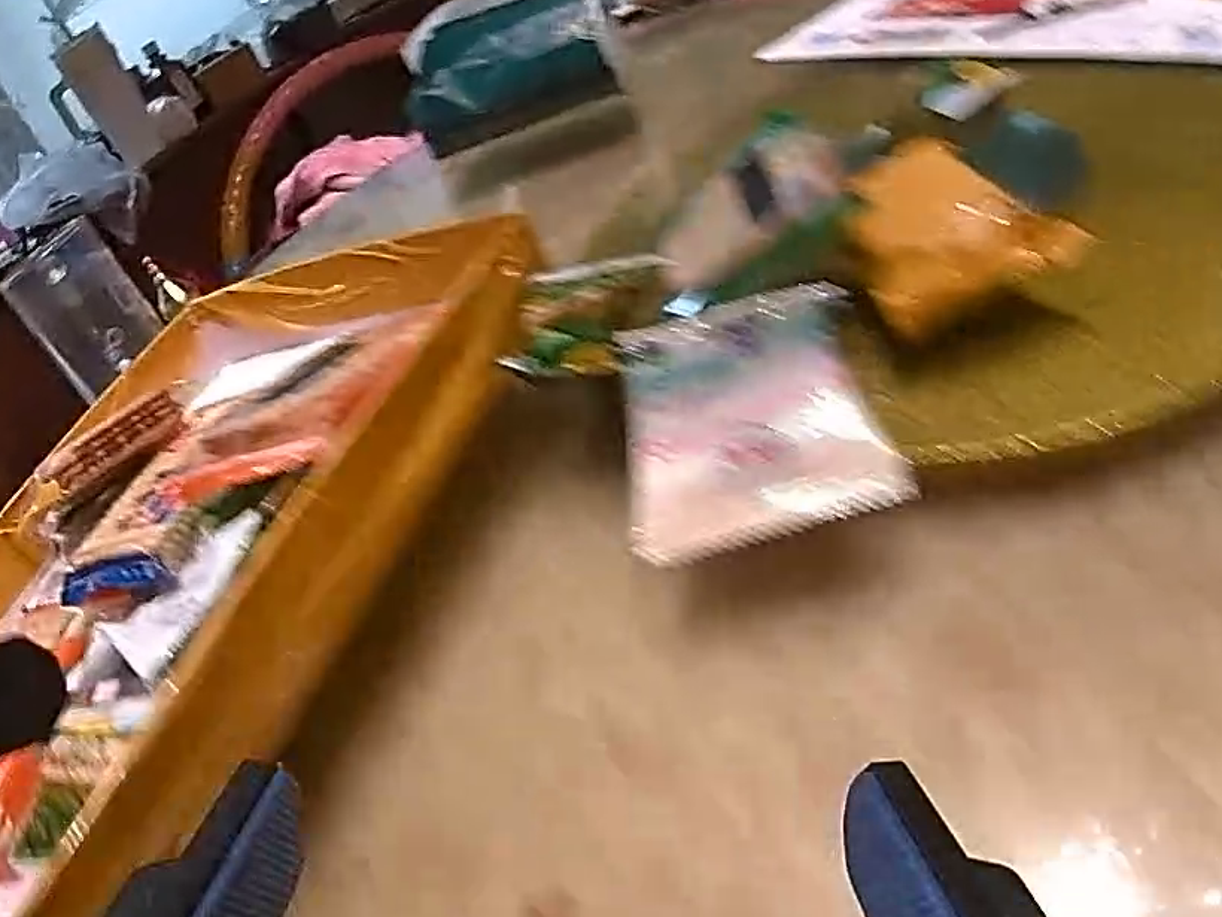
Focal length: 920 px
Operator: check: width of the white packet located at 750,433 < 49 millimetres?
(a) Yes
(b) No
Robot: (b)
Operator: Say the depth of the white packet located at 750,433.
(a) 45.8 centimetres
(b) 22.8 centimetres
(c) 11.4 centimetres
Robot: (b)
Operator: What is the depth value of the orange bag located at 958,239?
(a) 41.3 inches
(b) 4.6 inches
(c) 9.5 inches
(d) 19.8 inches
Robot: (c)
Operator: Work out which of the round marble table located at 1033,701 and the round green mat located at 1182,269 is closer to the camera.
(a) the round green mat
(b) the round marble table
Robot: (b)
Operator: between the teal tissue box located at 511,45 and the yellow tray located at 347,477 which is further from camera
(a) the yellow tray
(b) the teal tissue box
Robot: (b)
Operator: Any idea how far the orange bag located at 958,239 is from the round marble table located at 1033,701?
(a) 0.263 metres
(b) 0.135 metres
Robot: (b)
